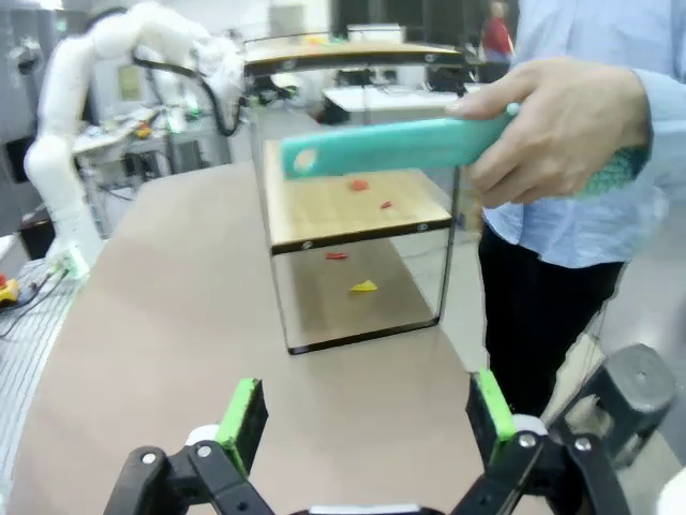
> Which is closer: pixel <270, 346>, pixel <226, 211>?
Pixel <270, 346>.
> is the camera less than 30in away from pixel <398, 348>
(yes/no)
Yes.
> Would you say pixel <487, 443> lies more than 6in from where the camera is? (yes/no)
No.
> Distance of pixel <84, 151> from camera < 50in? (yes/no)
No.
> Tell me whether pixel <457, 333> is closer to the camera than pixel <577, 204>. (yes/no)
No.
> Distance from pixel <487, 443> to pixel <226, 211>? Use inches.
33.8in.
> How far apart are pixel <398, 348> and pixel <84, 151> in real space, point to point? Use inches.
110.0in.
